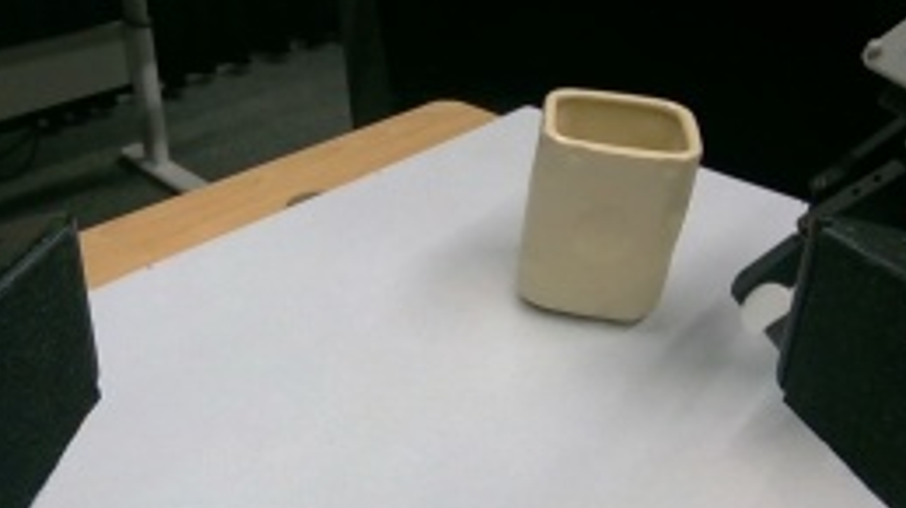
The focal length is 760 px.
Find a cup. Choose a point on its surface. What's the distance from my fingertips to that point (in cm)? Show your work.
Where the fingertips would meet: at (453, 324), depth ≈ 11.2 cm
Cup: at (610, 204), depth ≈ 38.8 cm
Ahead = object depth − fingertip depth = 38.8 − 11.2 = 27.6 cm
Right of the fingertips ≈ 10.7 cm
Down from the fingertips ≈ -4.4 cm
Straight-line distance = √(ahead² + right² + down²) = √(27.6² + 10.7² + (-4.4)²) = 29.9 cm
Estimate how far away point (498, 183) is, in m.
0.583
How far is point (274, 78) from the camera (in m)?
2.632
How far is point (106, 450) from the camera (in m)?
0.346
